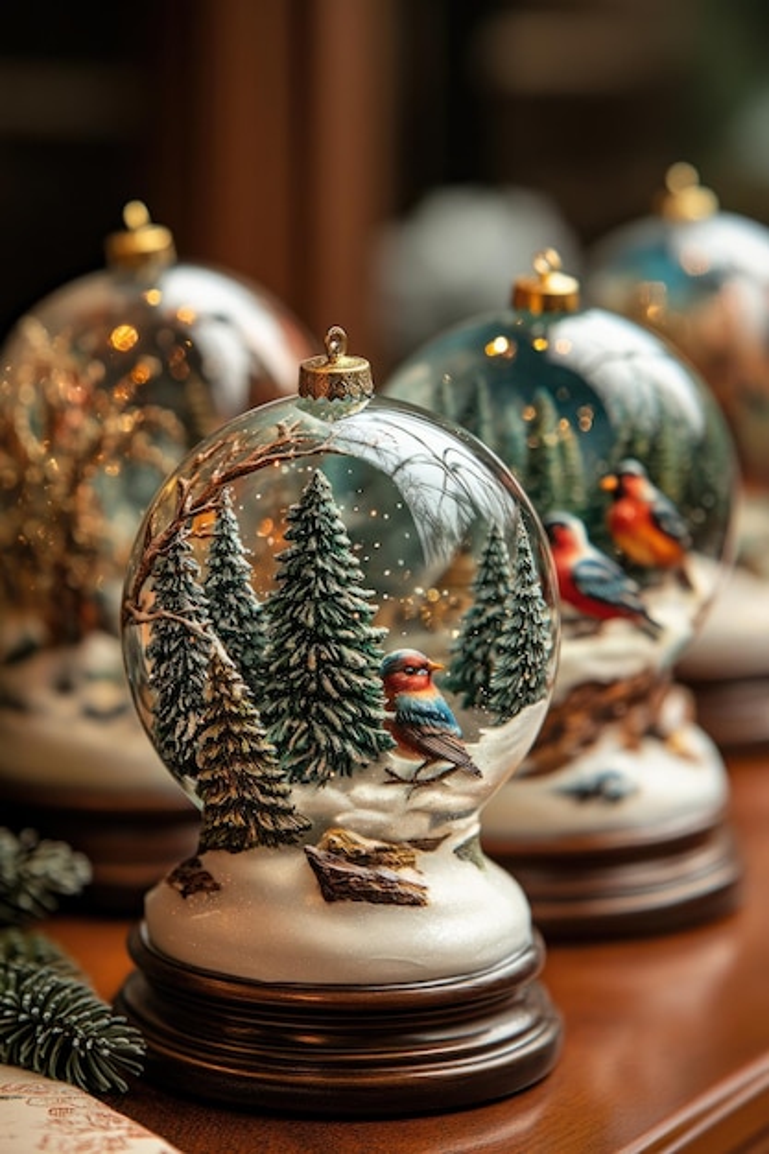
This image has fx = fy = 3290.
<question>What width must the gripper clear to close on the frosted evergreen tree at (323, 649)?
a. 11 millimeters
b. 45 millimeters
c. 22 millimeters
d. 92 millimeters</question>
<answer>c</answer>
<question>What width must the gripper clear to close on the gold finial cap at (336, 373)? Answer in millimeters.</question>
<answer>15 millimeters</answer>
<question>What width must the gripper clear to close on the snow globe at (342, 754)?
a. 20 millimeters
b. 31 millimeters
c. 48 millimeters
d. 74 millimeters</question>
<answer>d</answer>
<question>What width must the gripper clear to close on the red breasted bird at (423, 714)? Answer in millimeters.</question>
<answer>13 millimeters</answer>
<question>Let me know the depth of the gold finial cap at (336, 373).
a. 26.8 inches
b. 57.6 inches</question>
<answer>a</answer>
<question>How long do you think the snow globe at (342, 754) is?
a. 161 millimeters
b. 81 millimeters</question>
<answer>a</answer>
